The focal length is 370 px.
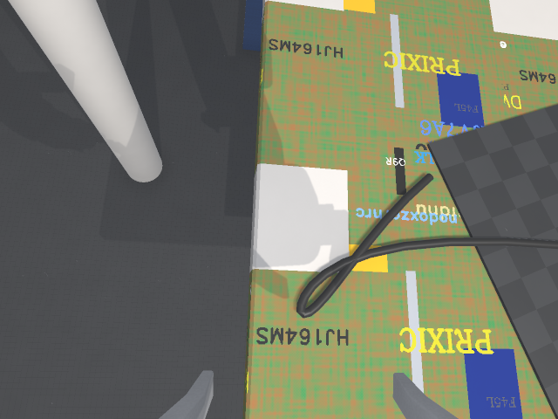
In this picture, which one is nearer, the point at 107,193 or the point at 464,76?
the point at 464,76

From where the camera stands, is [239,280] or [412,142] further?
[239,280]

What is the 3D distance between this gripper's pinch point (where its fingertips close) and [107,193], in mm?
916

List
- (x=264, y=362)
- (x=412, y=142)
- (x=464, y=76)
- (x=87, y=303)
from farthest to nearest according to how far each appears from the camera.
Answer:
(x=87, y=303) → (x=464, y=76) → (x=412, y=142) → (x=264, y=362)

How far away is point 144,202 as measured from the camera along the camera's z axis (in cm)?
94.3

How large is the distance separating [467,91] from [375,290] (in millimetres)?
161

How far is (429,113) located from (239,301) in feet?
2.436

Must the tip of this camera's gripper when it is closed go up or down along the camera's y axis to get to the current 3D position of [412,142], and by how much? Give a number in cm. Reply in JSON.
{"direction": "up", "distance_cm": 10.9}

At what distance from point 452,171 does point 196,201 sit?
0.787 m

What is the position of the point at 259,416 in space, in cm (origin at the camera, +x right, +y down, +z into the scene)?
(-1.0, 10.7, 19.4)

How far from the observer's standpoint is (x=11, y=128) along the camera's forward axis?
94.4 centimetres

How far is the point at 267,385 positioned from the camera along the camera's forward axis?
0.652ft

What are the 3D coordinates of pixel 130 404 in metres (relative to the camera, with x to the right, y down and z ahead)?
(-0.326, 0.428, 0.822)

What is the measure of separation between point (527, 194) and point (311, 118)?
15.3cm

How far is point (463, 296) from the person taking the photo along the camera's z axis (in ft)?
0.745

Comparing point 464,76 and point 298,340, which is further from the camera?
point 464,76

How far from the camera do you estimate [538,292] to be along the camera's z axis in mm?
232

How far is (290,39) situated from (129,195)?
0.788m

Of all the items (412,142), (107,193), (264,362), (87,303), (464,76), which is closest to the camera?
(264,362)

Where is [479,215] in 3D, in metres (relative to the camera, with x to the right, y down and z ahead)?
(0.128, 0.004, 0.241)

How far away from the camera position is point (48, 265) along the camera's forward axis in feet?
2.863

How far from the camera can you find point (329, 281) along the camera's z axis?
218 millimetres

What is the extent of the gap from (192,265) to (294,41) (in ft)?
2.433

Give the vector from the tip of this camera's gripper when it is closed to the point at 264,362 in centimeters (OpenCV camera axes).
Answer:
(-1.7, 1.8, 6.4)

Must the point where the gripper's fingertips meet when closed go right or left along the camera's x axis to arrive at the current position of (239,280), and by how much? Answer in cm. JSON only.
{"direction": "left", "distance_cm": 10.7}

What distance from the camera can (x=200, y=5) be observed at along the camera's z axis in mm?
1120

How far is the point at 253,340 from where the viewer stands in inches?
8.01
